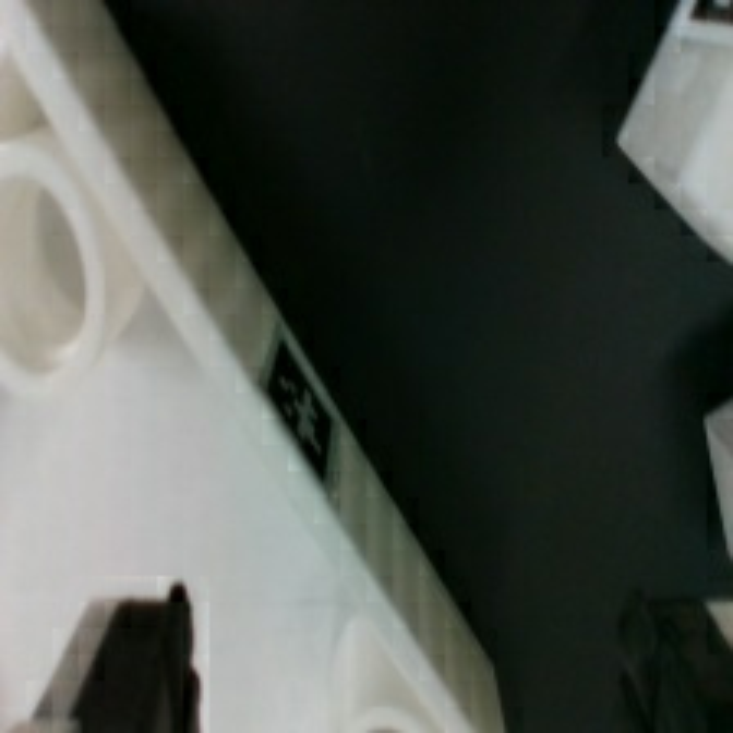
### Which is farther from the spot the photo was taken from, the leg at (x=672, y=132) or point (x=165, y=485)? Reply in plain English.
Looks like point (x=165, y=485).

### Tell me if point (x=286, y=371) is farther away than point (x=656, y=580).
No

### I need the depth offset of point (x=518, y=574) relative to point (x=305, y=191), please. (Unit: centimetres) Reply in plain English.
Around 2.4 centimetres, I think.

